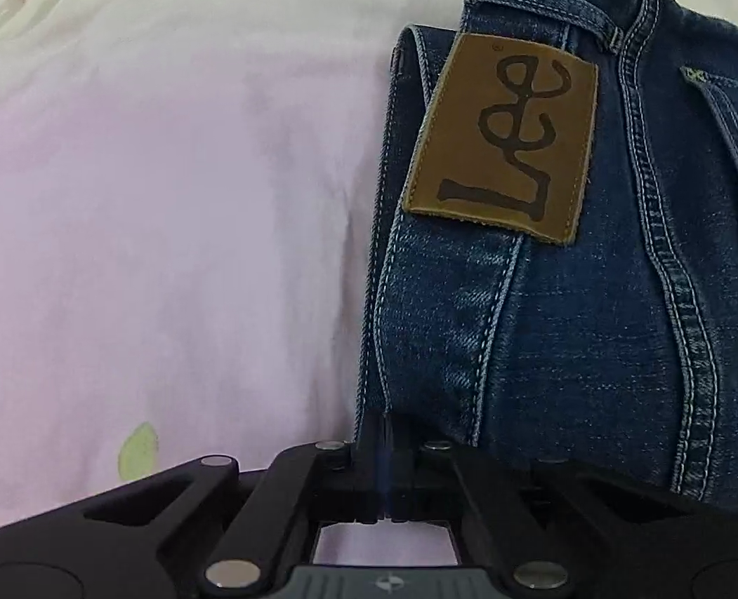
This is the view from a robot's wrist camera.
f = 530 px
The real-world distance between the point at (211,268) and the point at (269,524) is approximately 11.1 centimeters.
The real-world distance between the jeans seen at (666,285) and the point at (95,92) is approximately 24.8 centimeters.
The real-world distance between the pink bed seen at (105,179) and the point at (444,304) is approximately 14.4 centimeters.
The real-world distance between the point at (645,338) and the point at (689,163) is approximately 7.5 centimeters.
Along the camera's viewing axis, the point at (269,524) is 7.3 centimeters out.
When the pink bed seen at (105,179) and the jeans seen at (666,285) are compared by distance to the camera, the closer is the jeans.
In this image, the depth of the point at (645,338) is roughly 13.4 centimeters.
